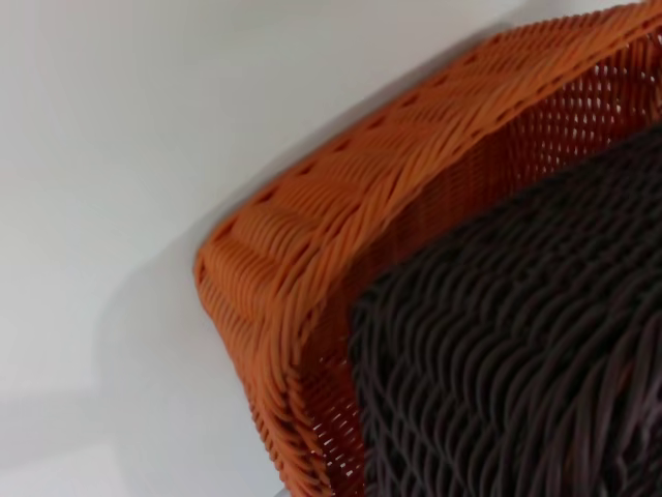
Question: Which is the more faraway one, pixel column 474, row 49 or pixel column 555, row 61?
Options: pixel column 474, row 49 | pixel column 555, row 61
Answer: pixel column 474, row 49

